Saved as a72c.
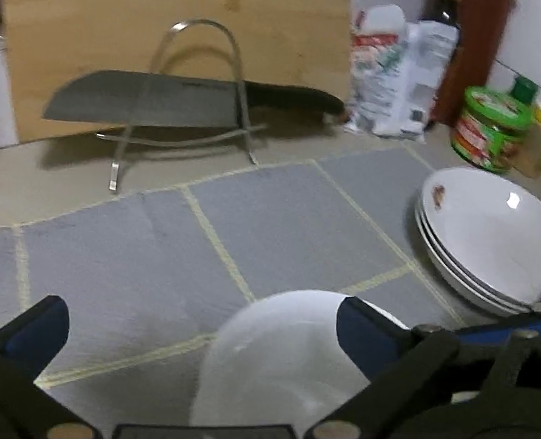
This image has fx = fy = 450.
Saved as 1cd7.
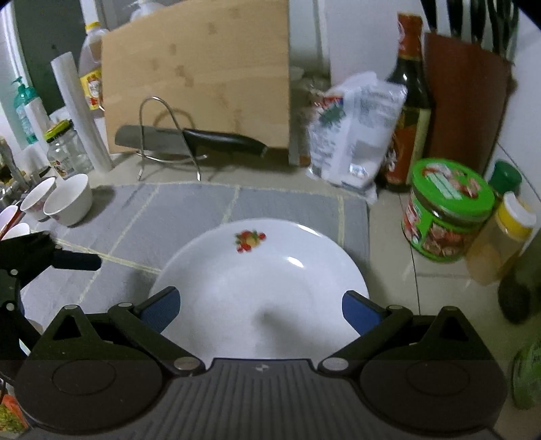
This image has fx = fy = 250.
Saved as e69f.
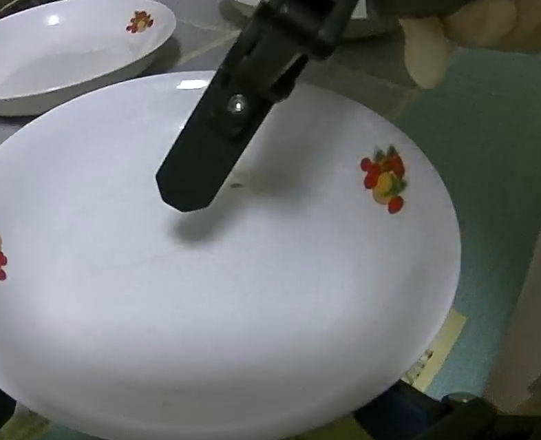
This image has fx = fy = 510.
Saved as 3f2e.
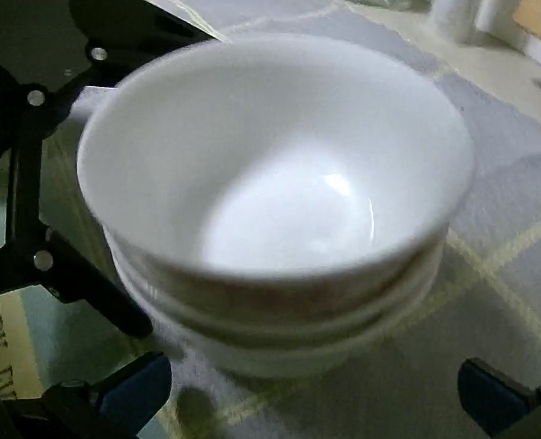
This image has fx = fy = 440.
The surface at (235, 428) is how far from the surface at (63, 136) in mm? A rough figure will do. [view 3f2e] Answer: 218 mm.
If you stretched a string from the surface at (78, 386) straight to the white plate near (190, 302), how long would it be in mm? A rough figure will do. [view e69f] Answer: 55 mm.
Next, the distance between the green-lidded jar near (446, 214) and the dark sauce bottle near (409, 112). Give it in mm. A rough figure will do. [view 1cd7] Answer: 127 mm.
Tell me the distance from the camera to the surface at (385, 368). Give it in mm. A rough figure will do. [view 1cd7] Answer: 51 mm.
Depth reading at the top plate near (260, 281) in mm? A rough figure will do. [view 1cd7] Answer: 239 mm.
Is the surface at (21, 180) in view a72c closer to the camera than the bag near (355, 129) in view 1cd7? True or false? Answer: False.
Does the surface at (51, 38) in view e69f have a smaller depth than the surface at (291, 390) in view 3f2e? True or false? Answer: False.
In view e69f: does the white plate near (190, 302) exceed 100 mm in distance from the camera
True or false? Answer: True.
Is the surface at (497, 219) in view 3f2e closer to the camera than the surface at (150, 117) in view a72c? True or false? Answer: True.
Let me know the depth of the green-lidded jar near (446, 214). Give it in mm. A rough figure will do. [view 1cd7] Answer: 194 mm.
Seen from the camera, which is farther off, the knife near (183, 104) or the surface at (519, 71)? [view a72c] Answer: The surface at (519, 71).
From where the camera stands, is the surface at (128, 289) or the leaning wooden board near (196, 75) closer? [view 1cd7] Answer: The surface at (128, 289).
